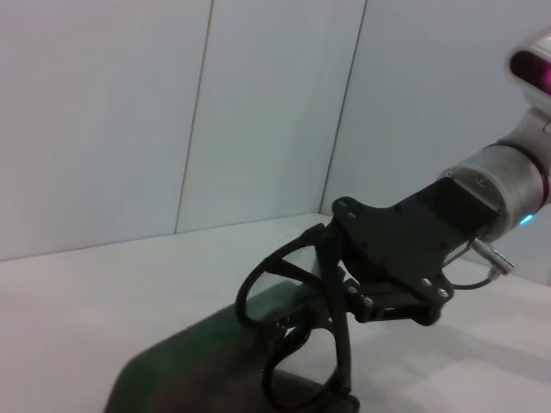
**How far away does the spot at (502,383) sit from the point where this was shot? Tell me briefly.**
Estimated at 17.6 inches.

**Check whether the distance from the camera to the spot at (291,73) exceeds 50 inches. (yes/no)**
no

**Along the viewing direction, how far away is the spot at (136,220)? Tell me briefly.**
Maybe 23.1 inches.

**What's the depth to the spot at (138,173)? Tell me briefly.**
The depth is 22.4 inches.

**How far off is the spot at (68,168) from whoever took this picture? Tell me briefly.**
Estimated at 19.4 inches.

